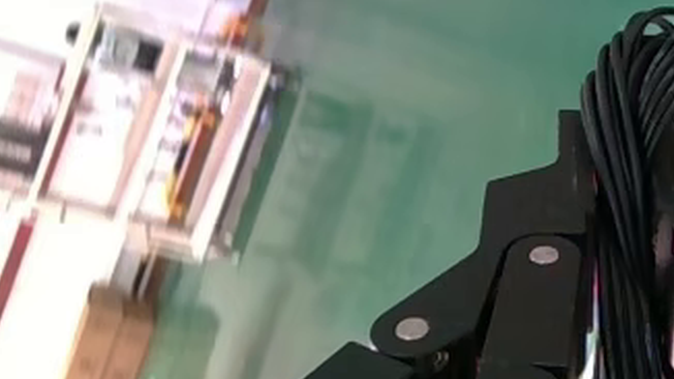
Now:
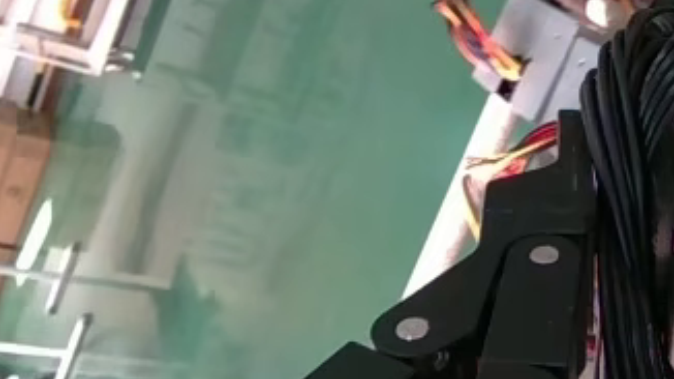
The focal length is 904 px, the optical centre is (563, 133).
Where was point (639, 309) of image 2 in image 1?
on the gripper
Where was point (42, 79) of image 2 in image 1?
[145, 267]
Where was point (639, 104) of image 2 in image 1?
on the gripper
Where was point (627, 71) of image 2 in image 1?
on the gripper
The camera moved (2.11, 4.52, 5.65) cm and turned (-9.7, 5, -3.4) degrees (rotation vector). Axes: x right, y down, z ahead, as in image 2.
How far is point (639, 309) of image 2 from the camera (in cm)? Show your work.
In image 1: it moves with the camera, so can't triangulate
Estimated depth ~ 14.3 cm
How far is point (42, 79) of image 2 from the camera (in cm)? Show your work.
In image 1: (145, 267)
Lens distortion: small
Without the rotation = (145, 267) rotated by (9.7, -5, 3.4) degrees = (46, 87)
Shift in y = 87 - 79 = 8 px, too small to triangulate
Estimated depth ~ 611.0 cm
